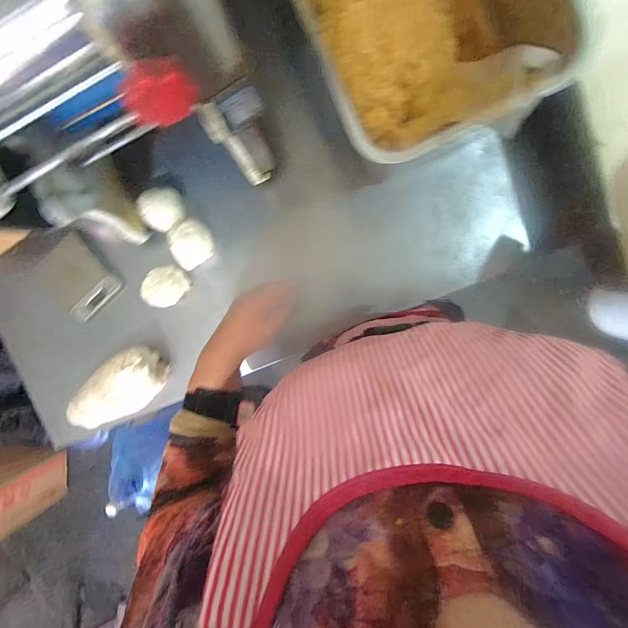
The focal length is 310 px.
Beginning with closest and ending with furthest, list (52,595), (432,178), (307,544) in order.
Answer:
1. (307,544)
2. (432,178)
3. (52,595)

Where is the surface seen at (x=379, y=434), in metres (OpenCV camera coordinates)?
(0.060, 0.110, 0.281)

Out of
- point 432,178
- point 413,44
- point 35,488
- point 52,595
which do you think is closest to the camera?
point 413,44

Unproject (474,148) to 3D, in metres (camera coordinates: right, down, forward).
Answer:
(0.238, -0.246, 0.458)

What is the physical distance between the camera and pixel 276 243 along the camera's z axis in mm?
559

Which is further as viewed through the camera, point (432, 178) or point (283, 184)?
point (283, 184)

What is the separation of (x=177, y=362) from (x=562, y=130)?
67.3cm

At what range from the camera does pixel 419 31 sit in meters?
0.394

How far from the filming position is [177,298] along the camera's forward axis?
518mm

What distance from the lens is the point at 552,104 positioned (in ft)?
1.296

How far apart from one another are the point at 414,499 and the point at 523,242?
445 millimetres

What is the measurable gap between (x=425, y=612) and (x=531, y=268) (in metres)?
0.472

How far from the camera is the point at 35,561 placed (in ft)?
4.995

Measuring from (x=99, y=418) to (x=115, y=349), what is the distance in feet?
0.411

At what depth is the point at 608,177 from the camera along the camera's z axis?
1.263 ft

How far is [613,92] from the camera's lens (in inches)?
16.42

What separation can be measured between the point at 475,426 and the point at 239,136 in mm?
423

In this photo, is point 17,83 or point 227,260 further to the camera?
point 227,260

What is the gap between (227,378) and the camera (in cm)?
36.1

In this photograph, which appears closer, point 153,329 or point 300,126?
point 300,126

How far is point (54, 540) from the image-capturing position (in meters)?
1.596

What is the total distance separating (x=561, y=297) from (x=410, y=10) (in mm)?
431

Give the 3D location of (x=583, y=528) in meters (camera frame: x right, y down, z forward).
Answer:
(0.125, 0.100, 0.143)
